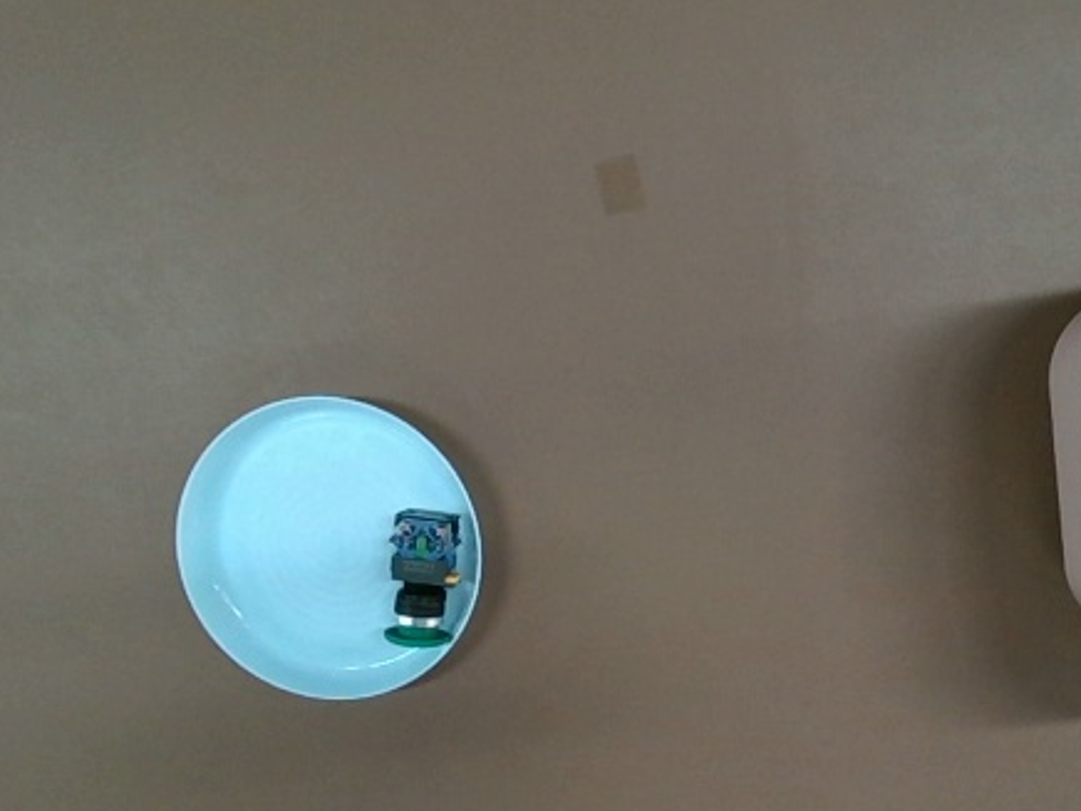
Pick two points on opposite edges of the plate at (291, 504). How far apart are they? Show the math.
True span ≈ 18.4 cm
Edge pixels: (328, 398), (328, 698)
Span in the image = 698 − 398 = 300 px
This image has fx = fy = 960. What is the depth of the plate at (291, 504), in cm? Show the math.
Distance = focal length × true span ÷ span in the image = 960 × 18.4 ÷ 300 = 58.9 cm
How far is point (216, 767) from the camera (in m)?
0.617
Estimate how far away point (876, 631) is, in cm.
58.6
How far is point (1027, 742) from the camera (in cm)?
59.5
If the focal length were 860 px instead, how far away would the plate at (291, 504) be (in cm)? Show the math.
Distance = focal length × true span ÷ span in the image = 860 × 18.4 ÷ 300 = 52.7 cm
